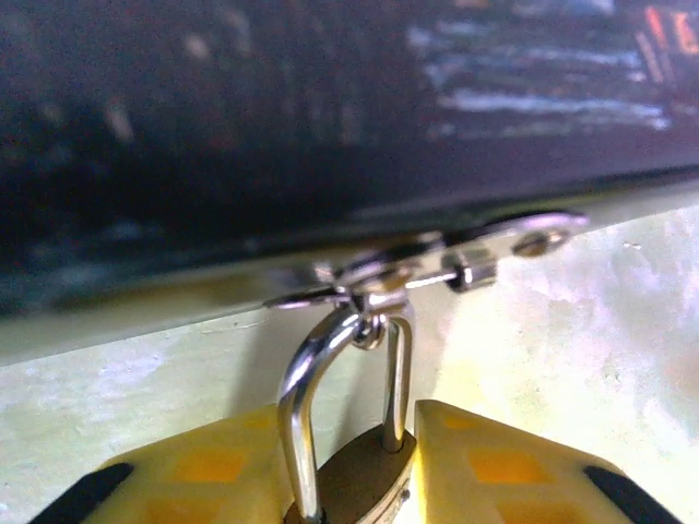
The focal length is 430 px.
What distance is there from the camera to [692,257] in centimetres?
18.9

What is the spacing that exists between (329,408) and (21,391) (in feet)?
0.210

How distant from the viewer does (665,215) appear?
0.187 metres

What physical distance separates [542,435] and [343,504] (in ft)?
0.273

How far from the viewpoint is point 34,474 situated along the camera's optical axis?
80mm

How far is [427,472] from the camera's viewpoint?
76mm

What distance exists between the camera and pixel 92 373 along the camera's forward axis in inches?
3.41

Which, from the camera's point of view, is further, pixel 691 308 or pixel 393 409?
pixel 691 308

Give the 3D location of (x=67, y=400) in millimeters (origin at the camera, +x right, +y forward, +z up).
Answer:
(-56, 84, -27)

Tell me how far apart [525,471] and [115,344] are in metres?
0.082

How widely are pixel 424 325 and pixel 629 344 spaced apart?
92mm

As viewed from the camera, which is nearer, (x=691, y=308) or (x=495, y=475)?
(x=495, y=475)

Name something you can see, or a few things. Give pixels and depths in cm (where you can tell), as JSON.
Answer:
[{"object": "padlock", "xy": [363, 488], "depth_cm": 8.0}, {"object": "silver shackle", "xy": [297, 376]}]

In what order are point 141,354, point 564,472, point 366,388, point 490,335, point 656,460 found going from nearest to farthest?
point 564,472 < point 141,354 < point 366,388 < point 490,335 < point 656,460

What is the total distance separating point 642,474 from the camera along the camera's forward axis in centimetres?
14.9

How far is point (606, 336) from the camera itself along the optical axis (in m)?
0.155

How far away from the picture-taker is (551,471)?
63 millimetres

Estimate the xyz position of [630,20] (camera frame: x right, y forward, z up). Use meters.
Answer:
(0.024, 0.037, 0.021)
